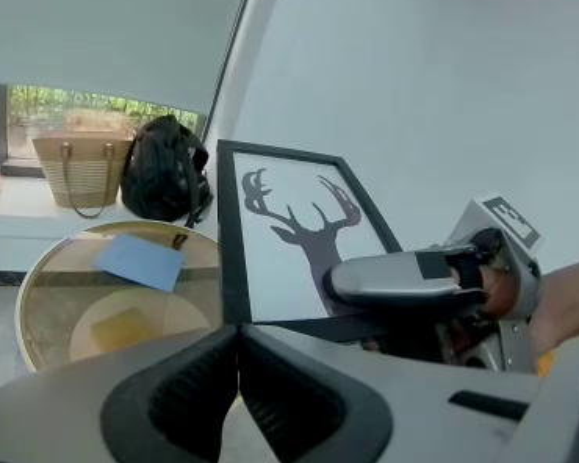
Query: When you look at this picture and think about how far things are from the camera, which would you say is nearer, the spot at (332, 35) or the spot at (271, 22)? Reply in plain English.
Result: The spot at (271, 22) is in front.
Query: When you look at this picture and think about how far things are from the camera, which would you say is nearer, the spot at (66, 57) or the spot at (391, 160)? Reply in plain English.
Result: The spot at (66, 57) is in front.
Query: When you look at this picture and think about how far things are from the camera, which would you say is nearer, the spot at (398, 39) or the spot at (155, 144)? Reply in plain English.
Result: The spot at (155, 144) is in front.
